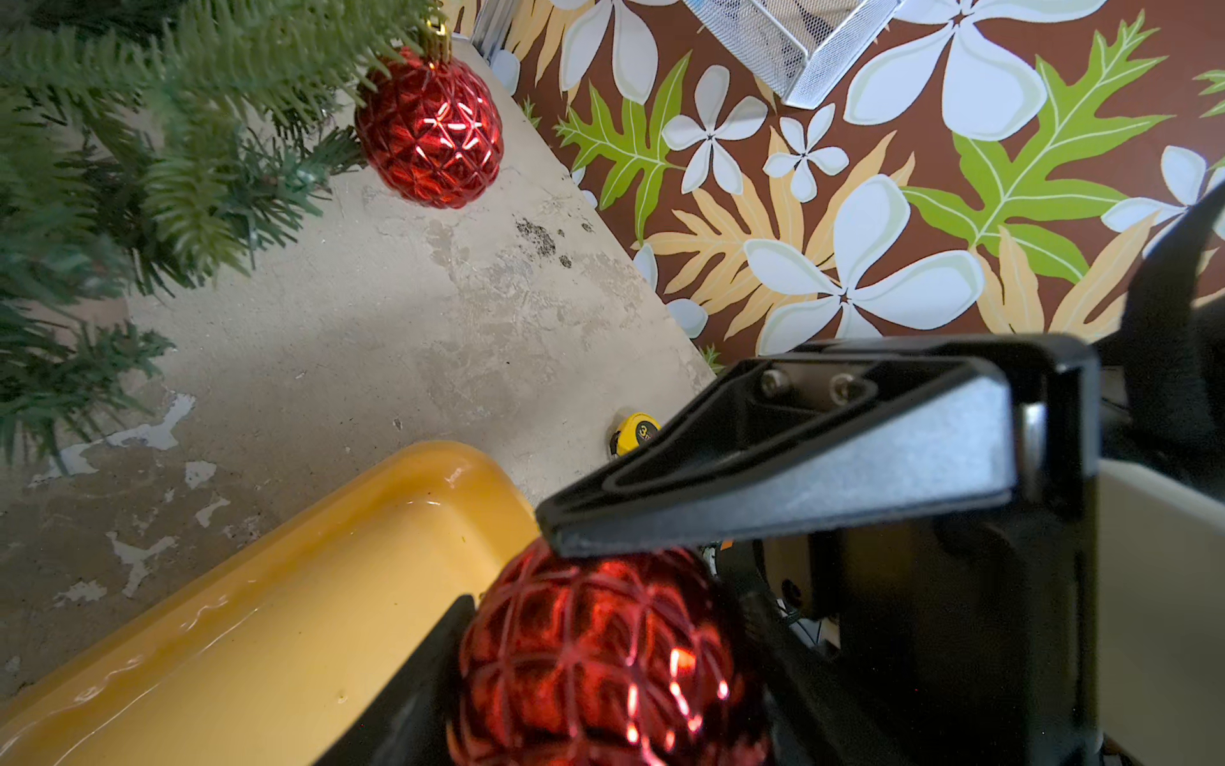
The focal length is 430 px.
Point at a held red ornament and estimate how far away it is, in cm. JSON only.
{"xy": [597, 683], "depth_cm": 6.5}
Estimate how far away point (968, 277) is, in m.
0.49
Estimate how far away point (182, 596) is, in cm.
18.1
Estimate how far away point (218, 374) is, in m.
0.27
